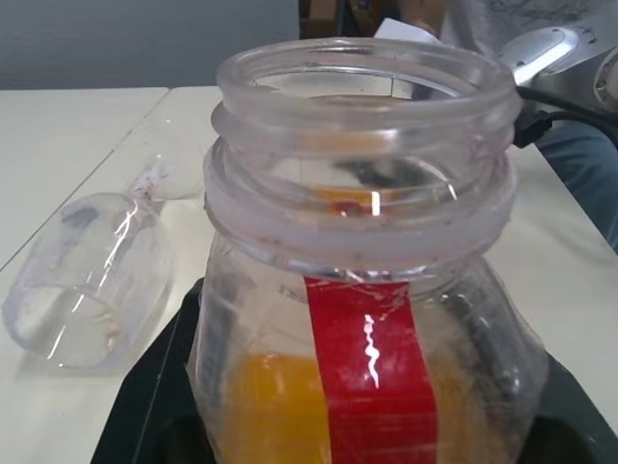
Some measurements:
1. Of point (556, 52) and point (57, 390), which one is farther from the camera?
A) point (57, 390)
B) point (556, 52)
B) point (556, 52)
2. distance camera point (575, 243)
A) 31 cm
B) 47 cm
C) 70 cm
A) 31 cm
3. For point (72, 219) and point (4, 264), which is farther from the camera?
A) point (72, 219)
B) point (4, 264)
B) point (4, 264)
4. Quick one: depth of point (596, 449)?
A) 11 cm
B) 6 cm
C) 3 cm
D) 2 cm
B) 6 cm
5. How far is point (57, 390) to point (556, 52)?
A) 16 cm
B) 33 cm
B) 33 cm
